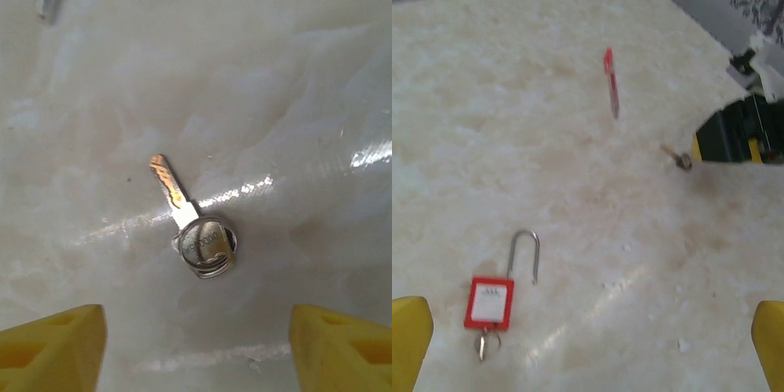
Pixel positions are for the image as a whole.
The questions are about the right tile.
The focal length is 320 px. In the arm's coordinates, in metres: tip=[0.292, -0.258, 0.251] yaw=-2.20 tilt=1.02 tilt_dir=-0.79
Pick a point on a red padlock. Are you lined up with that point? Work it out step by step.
Red padlock: at (488, 302)
Going straight down, the gripper lands at: (524, 365)
Error right in the picture ≈ -0.038 m
Error up in the picture ≈ 0.048 m
Picture right, in the arm's axes = (cos(yaw), sin(yaw)) = (cos(-2.20), sin(-2.20)) = (-0.589, -0.808)
Picture up, in the arm's axes = (-sin(yaw), cos(yaw)) = (0.808, -0.589)
Move = error right × picture right + error up × picture up = -0.038 × (-0.589, -0.808) + 0.048 × (0.808, -0.589) = (0.061, 0.002) m
Goal = tip + move = (0.292, -0.258) + (0.061, 0.002) = (0.353, -0.256) m
Length of the move = √(0.061² + 0.002²) = 0.061 m
Lined up (within 0.02 m)? 0.061 ≥ 0.02, so no
